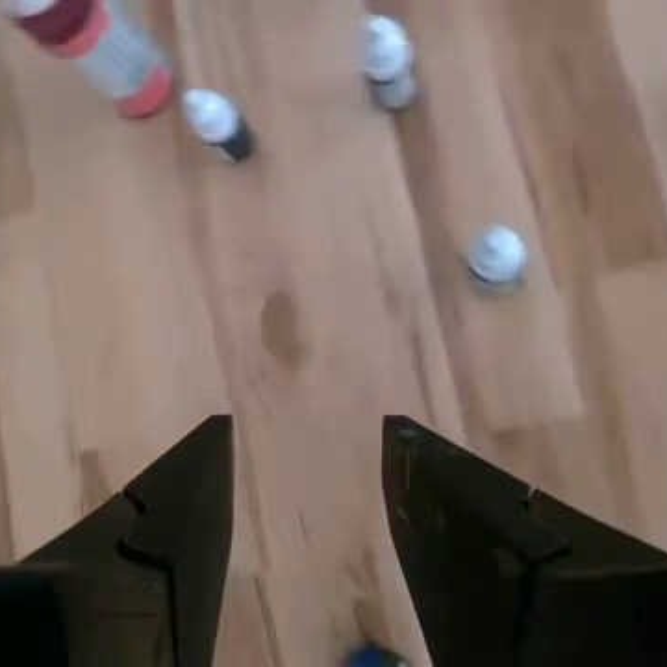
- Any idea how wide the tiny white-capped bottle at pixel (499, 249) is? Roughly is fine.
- Maybe 19 millimeters.
